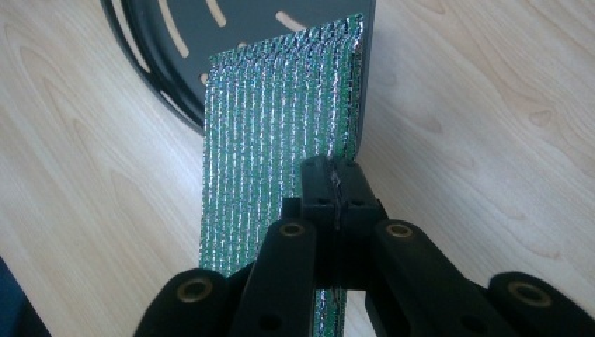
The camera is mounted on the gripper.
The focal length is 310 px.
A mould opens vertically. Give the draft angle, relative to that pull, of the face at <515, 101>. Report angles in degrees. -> About 90°.
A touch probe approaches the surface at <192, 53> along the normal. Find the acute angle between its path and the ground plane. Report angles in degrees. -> About 89°.
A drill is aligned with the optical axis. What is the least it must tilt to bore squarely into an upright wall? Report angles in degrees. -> About 82°.
